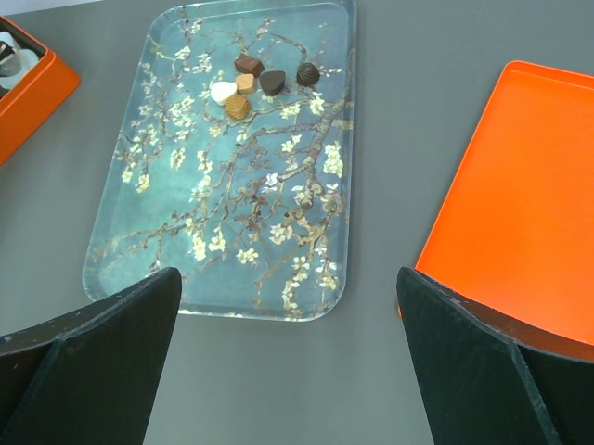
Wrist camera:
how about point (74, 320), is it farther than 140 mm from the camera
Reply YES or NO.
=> NO
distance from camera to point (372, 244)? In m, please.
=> Close to 0.382 m.
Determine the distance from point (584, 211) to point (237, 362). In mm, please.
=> 375 mm or so.
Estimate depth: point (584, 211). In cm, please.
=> About 35.1 cm.
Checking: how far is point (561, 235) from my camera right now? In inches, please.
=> It's roughly 13.7 in from the lens.
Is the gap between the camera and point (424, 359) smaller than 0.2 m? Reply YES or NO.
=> YES
